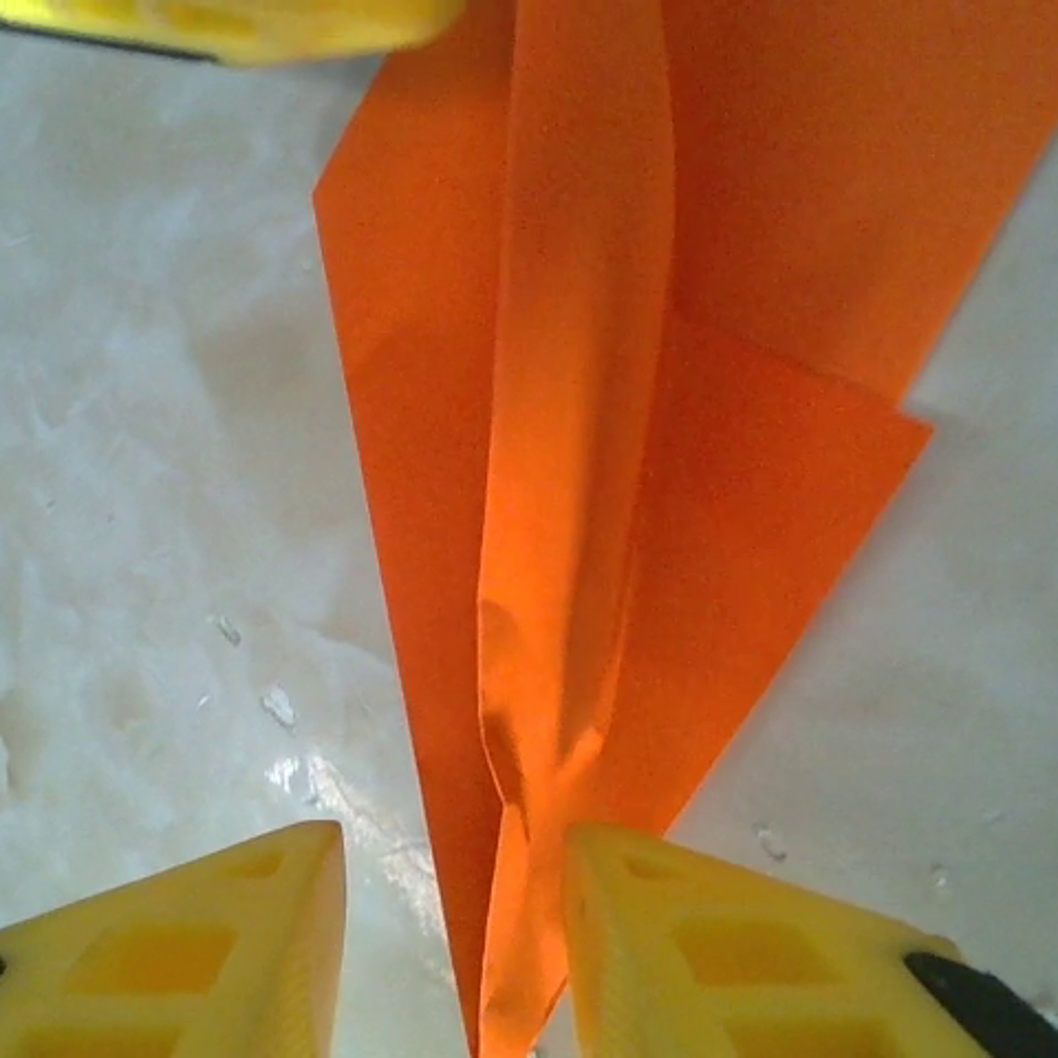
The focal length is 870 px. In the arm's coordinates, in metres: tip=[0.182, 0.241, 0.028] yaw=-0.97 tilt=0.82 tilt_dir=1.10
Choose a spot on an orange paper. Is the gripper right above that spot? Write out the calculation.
Orange paper: at (653, 252)
Going straight down, the gripper lands at: (499, 855)
Error right in the image ~ 0.024 m
Error up in the image ~ 0.073 m
Image right, in the arm's axes = (cos(yaw), sin(yaw)) = (cos(-0.97), sin(-0.97)) = (0.565, -0.825)
Image up, in the arm's axes = (-sin(yaw), cos(yaw)) = (0.825, 0.565)
Move = error right * image right + error up * image up = 0.024 * (0.565, -0.825) + 0.073 * (0.825, 0.565) = (0.074, 0.021) m
Target = tip + move = (0.182, 0.241) + (0.074, 0.021) = (0.256, 0.262) m
Length of the move = sqrt(0.074**2 + 0.021**2) = 0.077 m
Lined up (within 0.02 m)? 0.077 >= 0.02, so no
